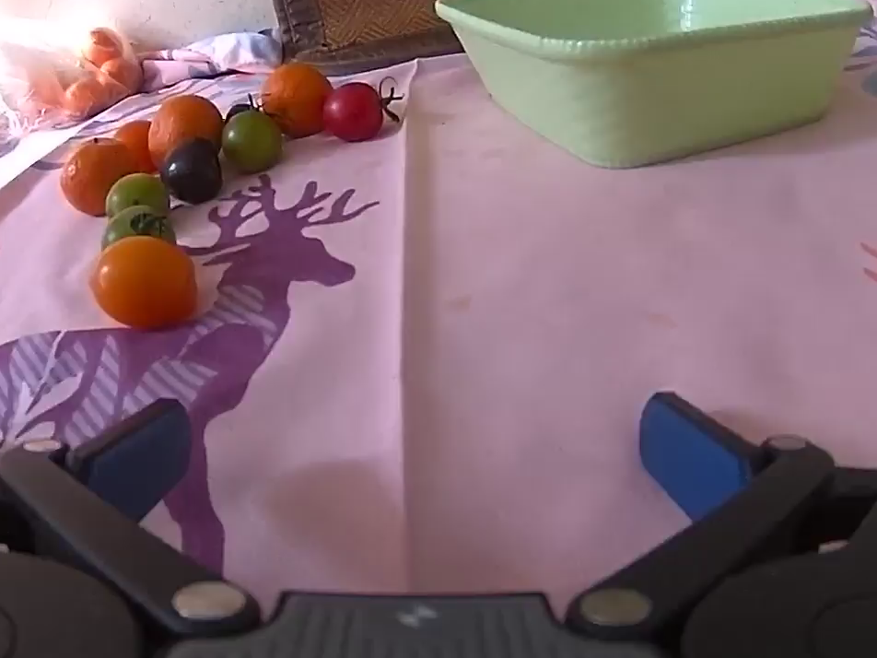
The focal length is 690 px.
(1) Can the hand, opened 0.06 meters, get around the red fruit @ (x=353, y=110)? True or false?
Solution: True
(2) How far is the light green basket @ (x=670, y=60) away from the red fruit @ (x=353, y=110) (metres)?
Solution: 0.151
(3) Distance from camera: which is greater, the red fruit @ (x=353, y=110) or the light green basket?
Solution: red fruit
